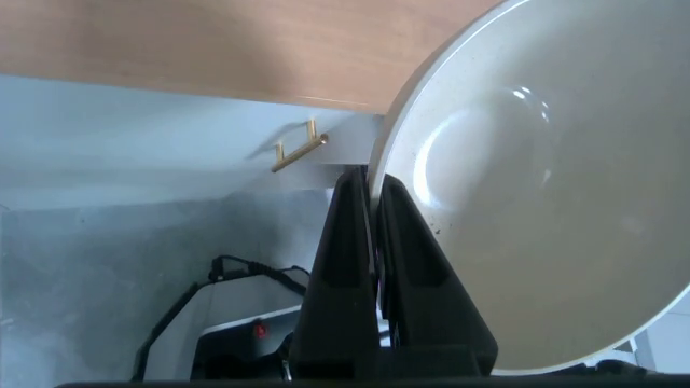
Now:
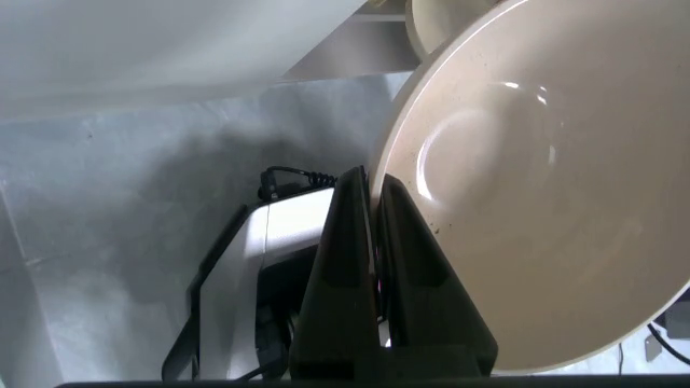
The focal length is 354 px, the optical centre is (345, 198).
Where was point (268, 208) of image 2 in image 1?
[213, 286]
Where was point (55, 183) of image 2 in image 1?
[45, 257]
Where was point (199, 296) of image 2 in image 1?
[147, 356]
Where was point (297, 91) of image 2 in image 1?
[252, 197]
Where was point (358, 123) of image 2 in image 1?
[300, 225]
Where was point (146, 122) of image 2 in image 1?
[129, 214]
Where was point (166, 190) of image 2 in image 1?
[134, 268]
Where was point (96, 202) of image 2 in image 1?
[74, 274]
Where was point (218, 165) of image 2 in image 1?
[180, 251]
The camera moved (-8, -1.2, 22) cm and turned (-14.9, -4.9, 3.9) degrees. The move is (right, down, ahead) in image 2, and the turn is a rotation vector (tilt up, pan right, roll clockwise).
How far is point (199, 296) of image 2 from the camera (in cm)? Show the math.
Match in image 1: (147, 356)
Lens distortion: small
Corrected for the turn = (147, 356) rotated by (14.9, 4.9, -3.9) degrees = (205, 261)
Shift in y = 261 - 296 = -35 px
Pixels from centre = 261 - 198 = 63 px
Depth = (focal length · move down - pixels from centre · move ahead) / shift = (354 · (-1.2) - 63 · 22) / (-35) = (-424.8 - 1386) / (-35) = -1810.8 / (-35) = 51.7 cm
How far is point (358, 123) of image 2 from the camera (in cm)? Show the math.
Match in image 1: (300, 225)
Lens distortion: small
Corrected for the turn = (300, 225) rotated by (14.9, 4.9, -3.9) degrees = (329, 134)
Shift in x = 329 - 358 = -29 px
Pixels from centre = 329 - 345 = -16 px
Depth = (focal length · move right - pixels from centre · move ahead) / shift = (354 · (-8) - (-16) · 22) / (-29) = (-2832 - (-352)) / (-29) = -2480 / (-29) = 85.5 cm
